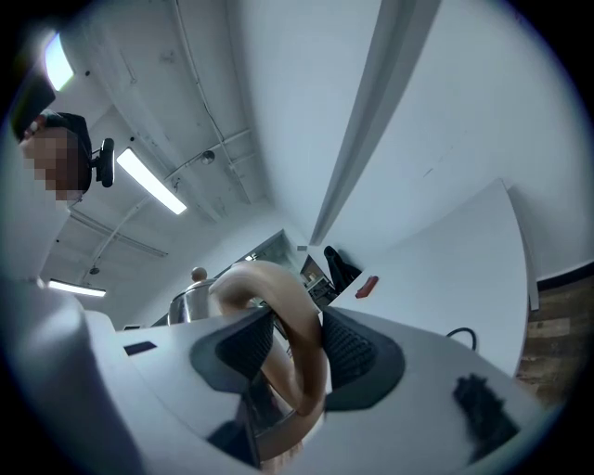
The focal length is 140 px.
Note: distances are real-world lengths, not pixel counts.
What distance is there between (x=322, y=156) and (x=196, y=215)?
304.0 cm

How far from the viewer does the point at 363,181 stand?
102.6cm

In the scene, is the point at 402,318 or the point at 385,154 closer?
the point at 402,318

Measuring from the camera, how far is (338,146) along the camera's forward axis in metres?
0.82

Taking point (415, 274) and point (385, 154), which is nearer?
point (415, 274)

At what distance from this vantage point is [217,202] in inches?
110.46

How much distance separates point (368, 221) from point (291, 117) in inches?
45.71

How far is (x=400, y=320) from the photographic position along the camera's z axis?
0.970 ft

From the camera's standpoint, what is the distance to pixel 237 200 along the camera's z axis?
3171mm

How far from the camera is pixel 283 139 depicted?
1.28 metres

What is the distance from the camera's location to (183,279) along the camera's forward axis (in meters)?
2.60

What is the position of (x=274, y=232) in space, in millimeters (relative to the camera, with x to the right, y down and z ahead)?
(-532, -119, 3095)

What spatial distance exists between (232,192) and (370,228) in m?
2.85

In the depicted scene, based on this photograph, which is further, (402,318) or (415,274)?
(415,274)

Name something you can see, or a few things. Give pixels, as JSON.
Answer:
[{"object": "curved wooden handle", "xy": [299, 320]}, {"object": "lid", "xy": [199, 275]}]

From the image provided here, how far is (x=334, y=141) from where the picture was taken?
82.2 cm

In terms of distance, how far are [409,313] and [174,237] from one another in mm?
4088

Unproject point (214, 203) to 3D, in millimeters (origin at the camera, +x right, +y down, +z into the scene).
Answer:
(-1830, -751, 2771)
